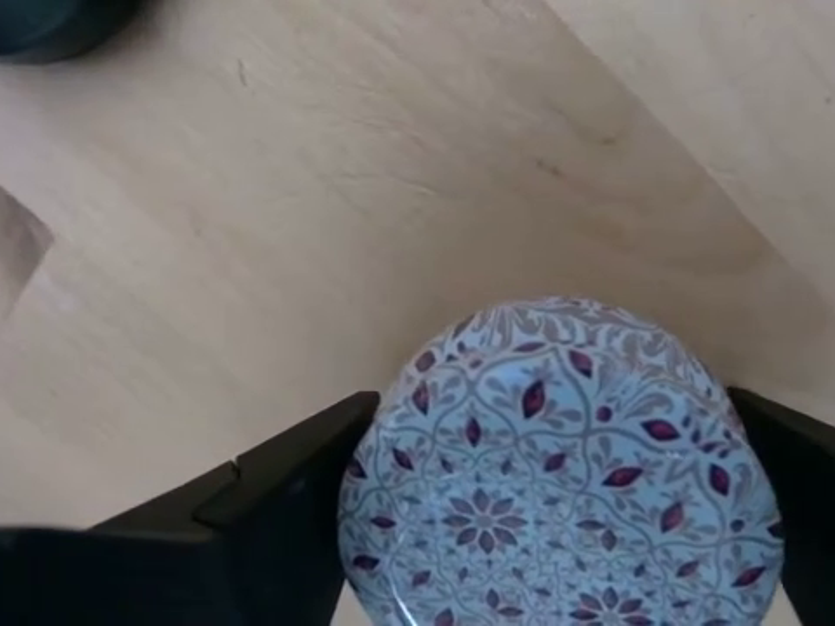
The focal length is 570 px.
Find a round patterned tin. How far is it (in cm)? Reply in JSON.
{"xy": [561, 470], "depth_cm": 7.4}
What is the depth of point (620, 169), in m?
0.096
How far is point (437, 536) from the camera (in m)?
0.078
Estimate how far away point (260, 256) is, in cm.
11.0
